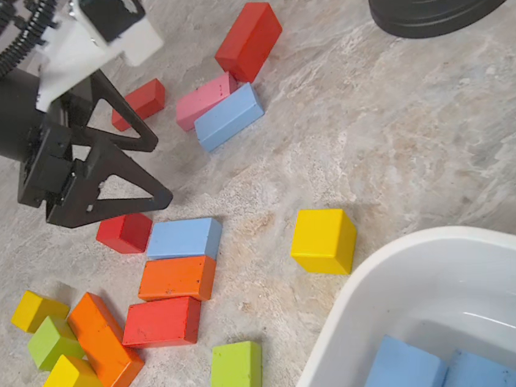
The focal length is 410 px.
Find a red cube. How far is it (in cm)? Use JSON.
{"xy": [252, 37], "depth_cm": 37.1}
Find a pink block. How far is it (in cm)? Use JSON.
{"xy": [215, 90], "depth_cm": 38.5}
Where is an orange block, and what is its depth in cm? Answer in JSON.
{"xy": [117, 363], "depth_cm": 31.2}
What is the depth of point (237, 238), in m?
0.323
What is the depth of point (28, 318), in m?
0.362
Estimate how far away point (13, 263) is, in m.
0.469
